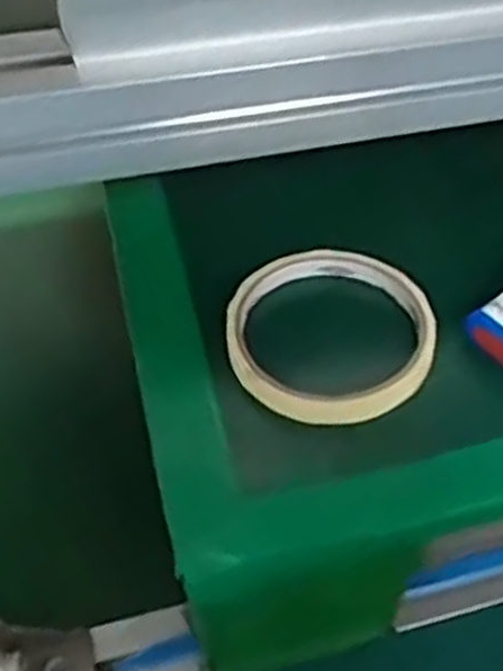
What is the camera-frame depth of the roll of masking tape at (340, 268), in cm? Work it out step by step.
Opposite edges: (225, 336), (437, 336)
Real size parallel to the image plane ≈ 9.0 cm
Apparent size = 437 - 225 = 212 px
Focal length ≈ 900 px
Distance from the camera = focal length · real size / apparent size = 900 · 9.0 / 212 = 38.2 cm
